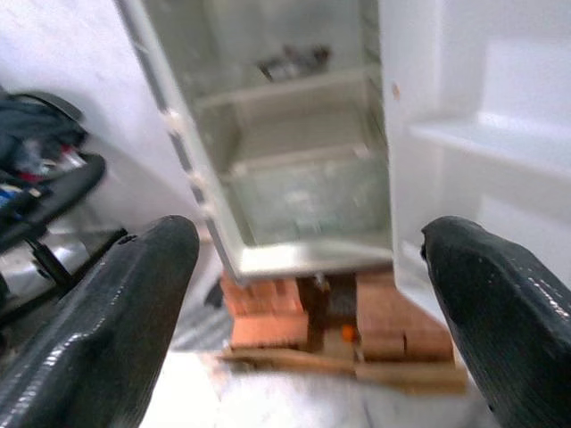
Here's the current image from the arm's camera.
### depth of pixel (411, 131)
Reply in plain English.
Along the camera's viewing axis, pixel (411, 131) is 472 millimetres out.

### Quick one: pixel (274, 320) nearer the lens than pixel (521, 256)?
No

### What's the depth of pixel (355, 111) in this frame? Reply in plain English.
Relative to the camera, pixel (355, 111) sits at a depth of 899 millimetres.

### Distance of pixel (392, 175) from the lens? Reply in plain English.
Pixel (392, 175) lies at roughly 533 millimetres from the camera.

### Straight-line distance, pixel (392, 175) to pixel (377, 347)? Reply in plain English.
Pixel (392, 175) and pixel (377, 347) are 427 millimetres apart.

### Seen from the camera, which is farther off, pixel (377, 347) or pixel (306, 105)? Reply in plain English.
Of pixel (377, 347) and pixel (306, 105), the more distant from the viewpoint is pixel (306, 105).

